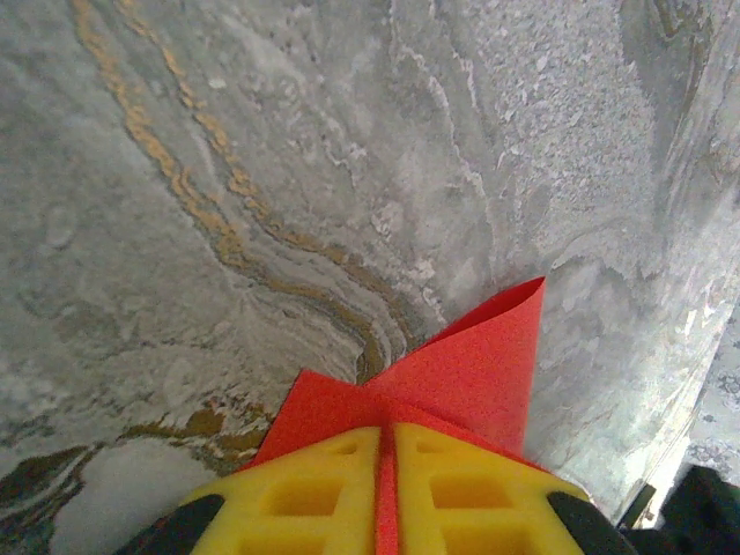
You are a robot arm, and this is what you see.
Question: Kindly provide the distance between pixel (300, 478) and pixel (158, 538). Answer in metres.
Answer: 0.021 meters

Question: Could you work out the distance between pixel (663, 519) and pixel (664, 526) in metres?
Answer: 0.002 meters

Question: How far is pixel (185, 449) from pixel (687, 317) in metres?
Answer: 0.343 meters

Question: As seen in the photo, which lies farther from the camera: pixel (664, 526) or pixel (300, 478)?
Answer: pixel (664, 526)

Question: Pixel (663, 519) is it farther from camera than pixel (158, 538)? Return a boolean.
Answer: true

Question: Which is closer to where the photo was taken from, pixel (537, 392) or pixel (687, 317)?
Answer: pixel (537, 392)

